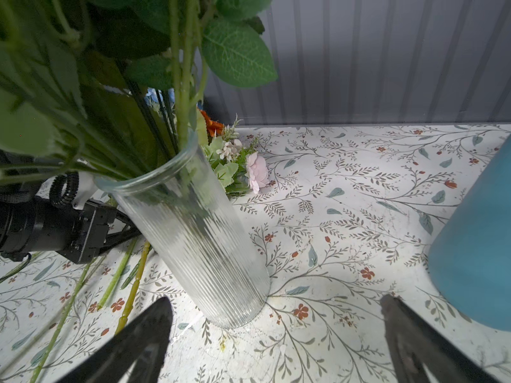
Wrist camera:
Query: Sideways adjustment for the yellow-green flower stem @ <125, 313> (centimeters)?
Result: Left: 19.5 cm.
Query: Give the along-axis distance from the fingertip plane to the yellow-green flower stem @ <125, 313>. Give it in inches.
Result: 4.3 in.
